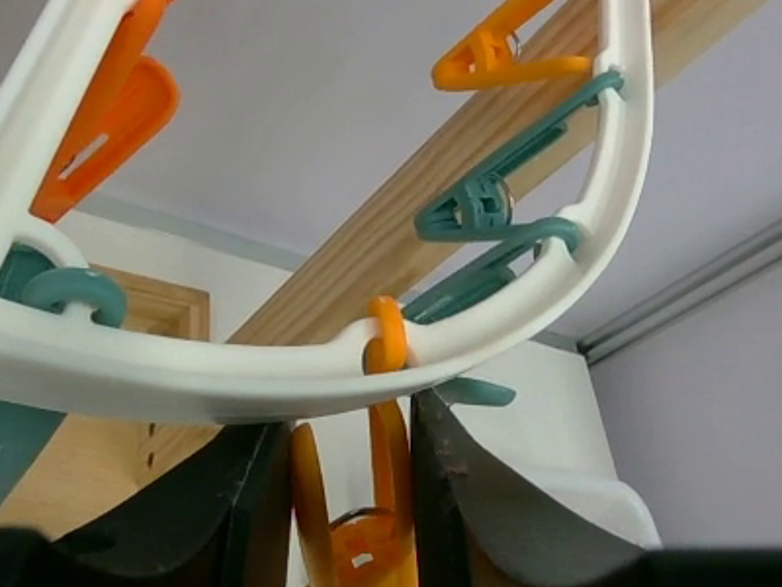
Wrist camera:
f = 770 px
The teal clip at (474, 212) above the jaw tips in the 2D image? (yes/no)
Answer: Yes
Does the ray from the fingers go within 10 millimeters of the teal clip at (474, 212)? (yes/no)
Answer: No
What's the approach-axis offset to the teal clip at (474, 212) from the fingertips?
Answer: 59 millimeters
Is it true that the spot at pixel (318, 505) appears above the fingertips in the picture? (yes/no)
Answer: No
